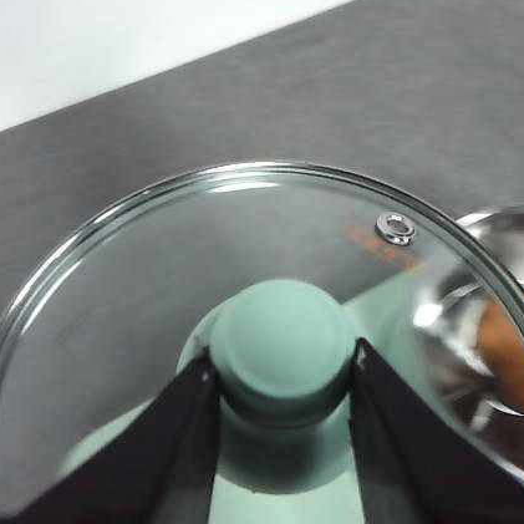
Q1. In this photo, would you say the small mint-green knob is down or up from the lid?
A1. Down.

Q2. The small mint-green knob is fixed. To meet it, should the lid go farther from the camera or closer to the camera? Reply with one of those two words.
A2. Closer.

